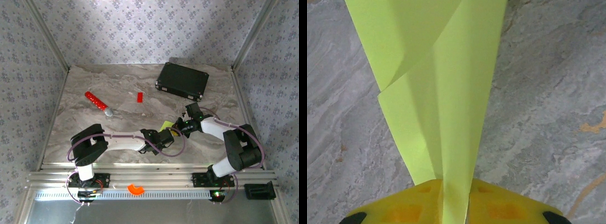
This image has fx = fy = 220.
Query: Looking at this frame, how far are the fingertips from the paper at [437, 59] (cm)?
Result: Around 5.9 cm
